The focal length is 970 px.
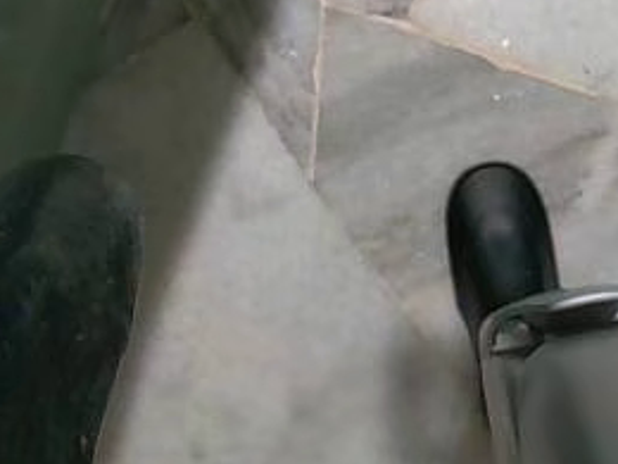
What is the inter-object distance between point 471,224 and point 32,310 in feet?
1.86

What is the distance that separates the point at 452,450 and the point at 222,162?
25.4 cm

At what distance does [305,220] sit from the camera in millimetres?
668

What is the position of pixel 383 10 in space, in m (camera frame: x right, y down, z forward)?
(0.050, -0.148, 0.640)

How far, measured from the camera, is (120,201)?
0.327ft

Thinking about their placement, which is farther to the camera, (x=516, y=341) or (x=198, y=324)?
(x=198, y=324)

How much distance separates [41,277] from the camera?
8.0 cm

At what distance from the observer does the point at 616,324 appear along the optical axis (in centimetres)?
29.9

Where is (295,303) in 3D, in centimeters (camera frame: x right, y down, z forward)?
(-0.8, 4.8, 67.8)

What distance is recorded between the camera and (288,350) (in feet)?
2.24

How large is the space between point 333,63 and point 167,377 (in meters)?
0.25

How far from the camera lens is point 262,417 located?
69.3 centimetres

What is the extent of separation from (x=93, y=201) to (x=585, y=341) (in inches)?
8.56

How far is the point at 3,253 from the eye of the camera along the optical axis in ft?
0.26

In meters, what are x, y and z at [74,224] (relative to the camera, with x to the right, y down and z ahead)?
(-0.021, -0.001, 0.089)

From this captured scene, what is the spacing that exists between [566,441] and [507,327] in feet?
0.38

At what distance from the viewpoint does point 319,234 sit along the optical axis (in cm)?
66.8

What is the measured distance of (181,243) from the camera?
2.241ft

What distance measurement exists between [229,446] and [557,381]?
47.4 cm

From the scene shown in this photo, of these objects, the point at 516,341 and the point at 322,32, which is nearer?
the point at 516,341
